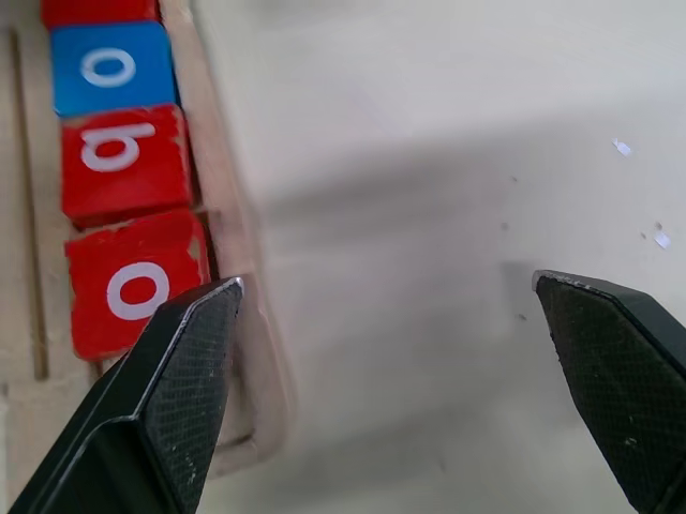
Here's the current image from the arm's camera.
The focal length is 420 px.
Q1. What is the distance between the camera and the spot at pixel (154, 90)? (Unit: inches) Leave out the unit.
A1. 4.8

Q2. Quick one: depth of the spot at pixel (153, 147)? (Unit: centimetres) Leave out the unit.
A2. 11.5

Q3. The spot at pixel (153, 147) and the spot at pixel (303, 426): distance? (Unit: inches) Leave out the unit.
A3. 3.3

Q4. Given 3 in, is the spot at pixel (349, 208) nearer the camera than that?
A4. no

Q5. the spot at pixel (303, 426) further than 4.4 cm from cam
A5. yes

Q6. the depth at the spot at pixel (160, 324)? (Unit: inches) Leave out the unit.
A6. 2.8

